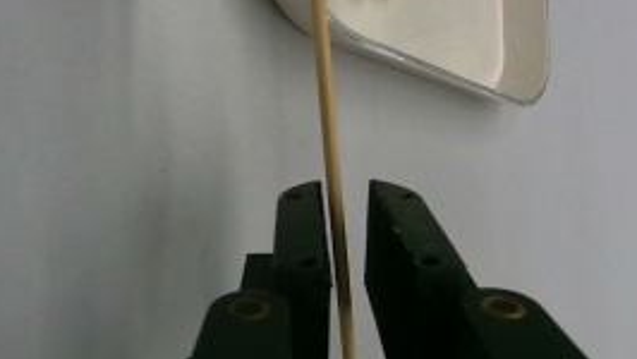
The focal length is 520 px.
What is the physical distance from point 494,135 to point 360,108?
0.283ft

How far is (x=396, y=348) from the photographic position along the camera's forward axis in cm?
7.9

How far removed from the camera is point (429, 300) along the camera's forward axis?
72 mm

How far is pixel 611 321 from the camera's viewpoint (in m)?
0.305

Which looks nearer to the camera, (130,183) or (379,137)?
(130,183)

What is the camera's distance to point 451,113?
0.667 feet

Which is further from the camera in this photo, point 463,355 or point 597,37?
point 597,37

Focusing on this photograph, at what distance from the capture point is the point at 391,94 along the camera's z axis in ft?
0.584

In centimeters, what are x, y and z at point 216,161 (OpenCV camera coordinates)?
(-2.5, -0.4, 12.6)

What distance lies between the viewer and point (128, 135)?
0.364 ft

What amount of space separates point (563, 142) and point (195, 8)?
220 millimetres

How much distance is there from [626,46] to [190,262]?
0.362m

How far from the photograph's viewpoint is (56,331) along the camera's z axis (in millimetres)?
97

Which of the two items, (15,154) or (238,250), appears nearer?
(15,154)

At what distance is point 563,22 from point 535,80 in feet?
0.314

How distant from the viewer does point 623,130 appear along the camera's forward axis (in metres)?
0.348

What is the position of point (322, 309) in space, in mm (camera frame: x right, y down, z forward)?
(0, 18, 73)

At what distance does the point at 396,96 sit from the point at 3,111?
0.399 feet

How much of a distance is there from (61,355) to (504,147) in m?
0.193

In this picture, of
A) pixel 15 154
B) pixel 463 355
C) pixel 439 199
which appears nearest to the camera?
pixel 463 355

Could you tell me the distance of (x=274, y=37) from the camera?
0.143m

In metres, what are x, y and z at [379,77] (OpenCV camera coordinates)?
(0.020, -0.034, 0.175)

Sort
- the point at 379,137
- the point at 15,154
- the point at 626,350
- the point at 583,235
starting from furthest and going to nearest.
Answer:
the point at 626,350, the point at 583,235, the point at 379,137, the point at 15,154
